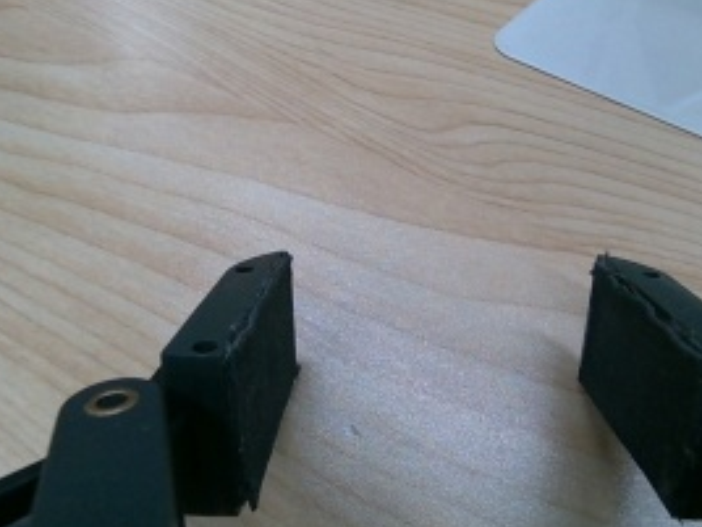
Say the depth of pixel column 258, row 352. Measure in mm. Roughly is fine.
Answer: 76
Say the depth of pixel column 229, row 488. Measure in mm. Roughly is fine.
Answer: 70
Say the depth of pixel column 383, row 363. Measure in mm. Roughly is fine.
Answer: 108
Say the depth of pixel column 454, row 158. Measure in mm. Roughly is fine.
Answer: 141
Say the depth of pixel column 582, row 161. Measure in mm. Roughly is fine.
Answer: 139
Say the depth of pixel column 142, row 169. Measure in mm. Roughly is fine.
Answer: 143
